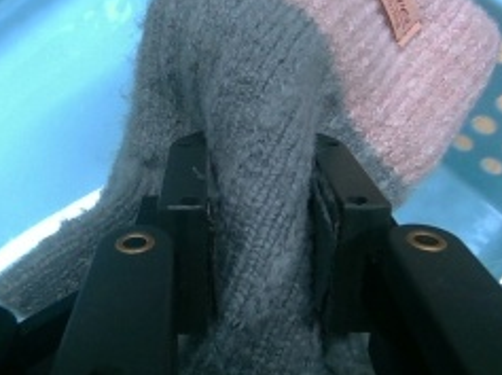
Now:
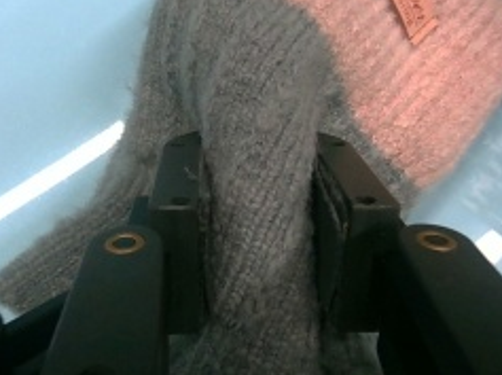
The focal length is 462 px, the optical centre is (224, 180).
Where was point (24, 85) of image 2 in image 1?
[71, 121]
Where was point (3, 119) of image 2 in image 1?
[56, 144]
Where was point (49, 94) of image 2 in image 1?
[89, 127]
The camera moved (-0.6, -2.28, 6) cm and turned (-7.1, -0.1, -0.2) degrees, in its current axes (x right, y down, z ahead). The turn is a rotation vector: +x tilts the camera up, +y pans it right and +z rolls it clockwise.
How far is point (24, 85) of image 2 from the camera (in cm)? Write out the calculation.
In image 1: (71, 121)
Lens distortion: small
Corrected for the turn = (71, 121) rotated by (7.1, 0.1, 0.2) degrees = (69, 61)
Parallax in x = 69 − 24 = 45 px
Pixels from centre = 69 − 224 = -155 px
Depth = (focal length × move right − pixels from centre × move ahead) ÷ parallax = (462 × (-0.6) − (-155) × 6) ÷ 45 = (-277.2 − (-930)) ÷ 45 = 652.8 ÷ 45 = 14.5 cm
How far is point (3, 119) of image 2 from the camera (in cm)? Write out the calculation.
In image 1: (56, 144)
Lens distortion: small
Corrected for the turn = (56, 144) rotated by (7.1, 0.1, 0.2) degrees = (54, 85)
Parallax in x = 54 − 3 = 51 px
Pixels from centre = 54 − 224 = -170 px
Depth = (focal length × move right − pixels from centre × move ahead) ÷ parallax = (462 × (-0.6) − (-170) × 6) ÷ 51 = (-277.2 − (-1020)) ÷ 51 = 742.8 ÷ 51 = 14.6 cm
